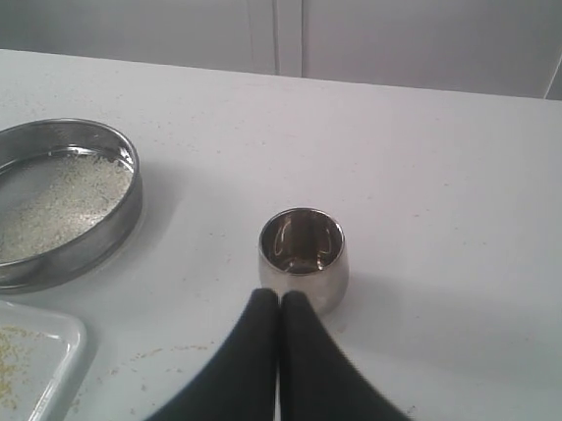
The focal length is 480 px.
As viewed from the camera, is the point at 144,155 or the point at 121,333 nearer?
the point at 121,333

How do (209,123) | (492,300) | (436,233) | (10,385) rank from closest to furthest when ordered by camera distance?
(10,385), (492,300), (436,233), (209,123)

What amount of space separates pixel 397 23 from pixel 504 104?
0.48 meters

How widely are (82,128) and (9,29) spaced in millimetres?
937

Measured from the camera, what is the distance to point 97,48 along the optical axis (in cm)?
124.5

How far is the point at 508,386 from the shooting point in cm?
37.1

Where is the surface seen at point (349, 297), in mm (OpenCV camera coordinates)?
(60, 77, 430)

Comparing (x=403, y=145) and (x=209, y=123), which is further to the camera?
(x=209, y=123)

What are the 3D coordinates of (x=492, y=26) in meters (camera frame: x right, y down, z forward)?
(0.431, -0.377, 0.986)

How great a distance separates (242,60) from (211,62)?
82mm

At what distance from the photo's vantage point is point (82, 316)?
17.00 inches

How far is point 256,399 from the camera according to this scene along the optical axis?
0.07m

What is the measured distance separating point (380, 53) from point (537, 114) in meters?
0.54

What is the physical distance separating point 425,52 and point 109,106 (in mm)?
706

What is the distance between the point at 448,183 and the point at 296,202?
0.17 metres

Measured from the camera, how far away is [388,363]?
1.271ft

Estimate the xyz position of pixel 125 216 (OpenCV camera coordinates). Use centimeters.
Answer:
(-15.2, 0.6, 47.3)

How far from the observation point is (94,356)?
0.40m

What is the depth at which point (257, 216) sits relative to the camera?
0.50 m

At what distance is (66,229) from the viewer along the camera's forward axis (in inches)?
19.69

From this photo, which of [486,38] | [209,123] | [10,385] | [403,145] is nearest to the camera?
[10,385]

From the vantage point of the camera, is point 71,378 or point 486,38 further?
point 486,38

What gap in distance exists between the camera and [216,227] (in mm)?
496
